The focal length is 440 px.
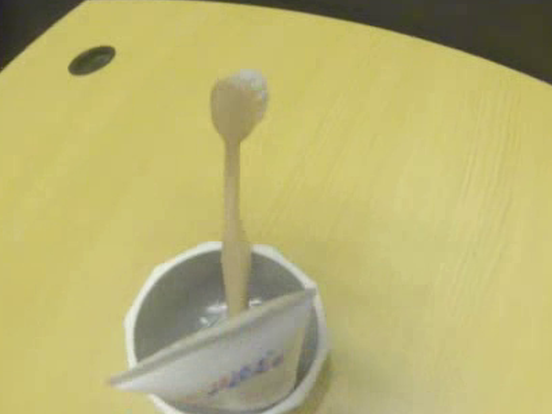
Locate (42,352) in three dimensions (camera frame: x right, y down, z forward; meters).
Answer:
(-0.166, 0.112, 0.259)

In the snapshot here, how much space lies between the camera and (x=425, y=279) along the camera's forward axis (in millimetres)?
274

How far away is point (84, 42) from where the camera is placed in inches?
18.65

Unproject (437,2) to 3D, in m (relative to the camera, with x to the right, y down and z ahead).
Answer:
(0.185, -0.274, 0.420)

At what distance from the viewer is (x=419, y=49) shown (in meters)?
0.42

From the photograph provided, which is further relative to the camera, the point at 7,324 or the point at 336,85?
the point at 336,85

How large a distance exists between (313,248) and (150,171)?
0.493 feet

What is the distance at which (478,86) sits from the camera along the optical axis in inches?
14.94

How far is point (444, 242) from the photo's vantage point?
28.8 centimetres

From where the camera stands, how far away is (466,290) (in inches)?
10.51

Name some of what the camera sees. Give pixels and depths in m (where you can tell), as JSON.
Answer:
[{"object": "round white cup", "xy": [226, 362]}, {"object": "smooth yellow wooden desk", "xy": [524, 233], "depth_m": 0.288}, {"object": "wooden toothbrush", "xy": [235, 180]}]

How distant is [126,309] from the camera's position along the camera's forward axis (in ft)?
0.90

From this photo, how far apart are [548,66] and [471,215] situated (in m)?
0.28

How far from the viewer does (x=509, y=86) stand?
0.38 meters

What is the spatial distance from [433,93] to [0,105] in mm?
460

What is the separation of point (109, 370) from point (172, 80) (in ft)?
1.01

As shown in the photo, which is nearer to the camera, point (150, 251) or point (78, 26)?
point (150, 251)

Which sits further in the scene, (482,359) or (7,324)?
(7,324)
